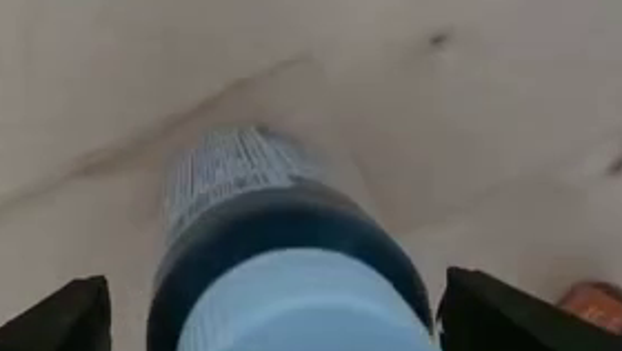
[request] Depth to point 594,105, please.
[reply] About 7.0 inches from the camera.
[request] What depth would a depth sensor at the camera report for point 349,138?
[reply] 6.7 inches, roughly.
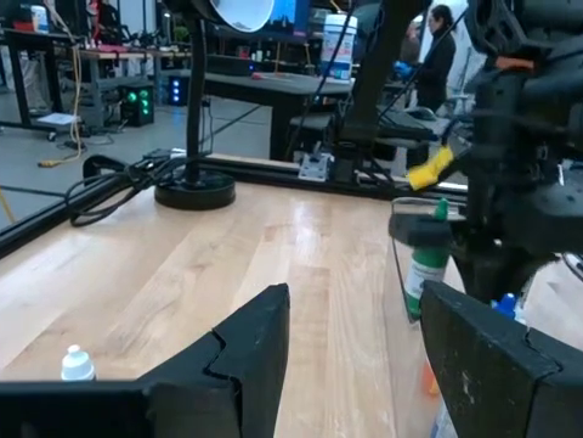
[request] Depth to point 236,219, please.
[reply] About 23.4 inches from the camera.
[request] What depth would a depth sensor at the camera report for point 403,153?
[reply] 40.4 inches, roughly.
